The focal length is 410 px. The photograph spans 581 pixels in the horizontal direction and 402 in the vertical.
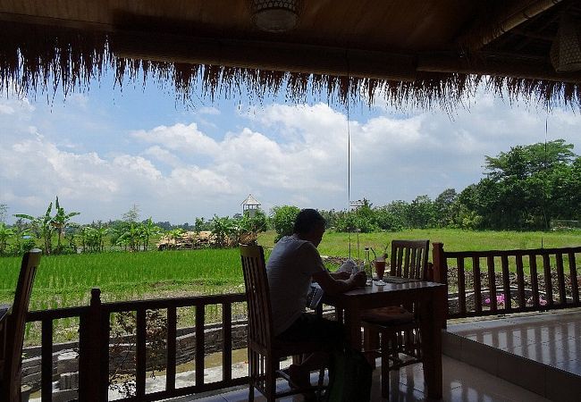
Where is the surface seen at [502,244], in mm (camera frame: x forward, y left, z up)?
(4148, -2137, -436)

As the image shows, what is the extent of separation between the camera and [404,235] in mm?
4051

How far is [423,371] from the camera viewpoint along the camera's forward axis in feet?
8.87

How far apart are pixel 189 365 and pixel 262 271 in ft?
14.9

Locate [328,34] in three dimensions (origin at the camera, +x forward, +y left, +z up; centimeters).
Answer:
(284, -26, 115)

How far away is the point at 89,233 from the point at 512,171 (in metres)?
4.77

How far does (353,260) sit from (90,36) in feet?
7.04

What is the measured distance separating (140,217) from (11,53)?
2.47m

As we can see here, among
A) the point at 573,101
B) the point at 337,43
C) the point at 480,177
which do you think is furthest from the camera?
the point at 480,177

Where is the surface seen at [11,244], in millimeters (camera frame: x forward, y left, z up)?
(3383, 2293, -356)

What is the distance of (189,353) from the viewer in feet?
19.4

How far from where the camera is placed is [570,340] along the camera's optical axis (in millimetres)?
3104

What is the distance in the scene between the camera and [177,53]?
254cm

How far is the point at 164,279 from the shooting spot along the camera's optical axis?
463 cm

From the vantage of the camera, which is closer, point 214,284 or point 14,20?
point 14,20

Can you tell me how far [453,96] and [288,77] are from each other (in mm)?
1391

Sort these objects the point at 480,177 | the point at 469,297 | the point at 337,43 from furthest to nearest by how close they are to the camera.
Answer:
the point at 469,297 > the point at 480,177 > the point at 337,43

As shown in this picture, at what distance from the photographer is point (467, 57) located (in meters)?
3.02

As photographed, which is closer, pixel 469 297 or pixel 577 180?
pixel 577 180

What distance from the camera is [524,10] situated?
2443mm

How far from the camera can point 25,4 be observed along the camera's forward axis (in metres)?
2.22

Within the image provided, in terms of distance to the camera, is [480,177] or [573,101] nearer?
[573,101]

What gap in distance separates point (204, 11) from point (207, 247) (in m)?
2.72
